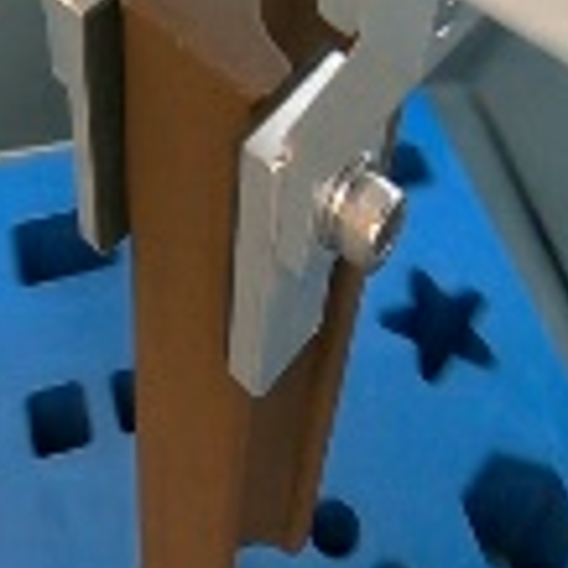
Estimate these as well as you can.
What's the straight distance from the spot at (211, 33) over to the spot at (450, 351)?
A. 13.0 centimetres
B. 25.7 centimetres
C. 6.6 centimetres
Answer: B. 25.7 centimetres
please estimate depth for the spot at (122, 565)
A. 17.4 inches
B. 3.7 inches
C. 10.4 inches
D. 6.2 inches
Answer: C. 10.4 inches
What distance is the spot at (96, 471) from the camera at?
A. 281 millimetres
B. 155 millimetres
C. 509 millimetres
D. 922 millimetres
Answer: A. 281 millimetres
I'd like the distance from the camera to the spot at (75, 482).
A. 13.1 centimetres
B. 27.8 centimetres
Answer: B. 27.8 centimetres
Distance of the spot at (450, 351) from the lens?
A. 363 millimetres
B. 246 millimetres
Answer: A. 363 millimetres
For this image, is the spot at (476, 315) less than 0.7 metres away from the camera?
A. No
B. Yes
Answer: B. Yes
